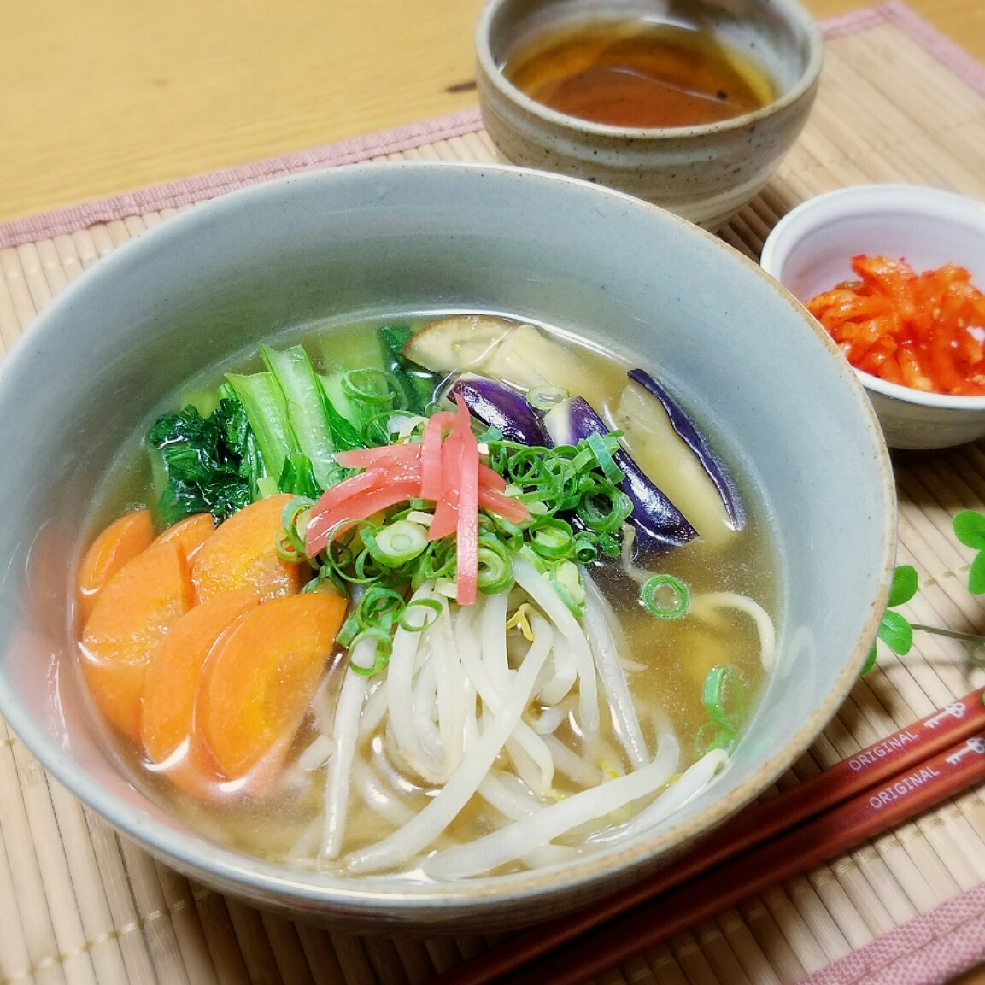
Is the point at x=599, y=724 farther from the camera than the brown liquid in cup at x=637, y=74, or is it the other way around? The brown liquid in cup at x=637, y=74
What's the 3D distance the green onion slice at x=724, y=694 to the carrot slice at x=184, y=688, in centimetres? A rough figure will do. 10 centimetres
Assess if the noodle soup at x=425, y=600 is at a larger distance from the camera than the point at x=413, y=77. No
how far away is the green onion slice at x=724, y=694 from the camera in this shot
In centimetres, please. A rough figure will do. 26 centimetres
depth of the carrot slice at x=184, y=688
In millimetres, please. 238 millimetres
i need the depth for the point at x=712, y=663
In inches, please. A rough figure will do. 10 inches
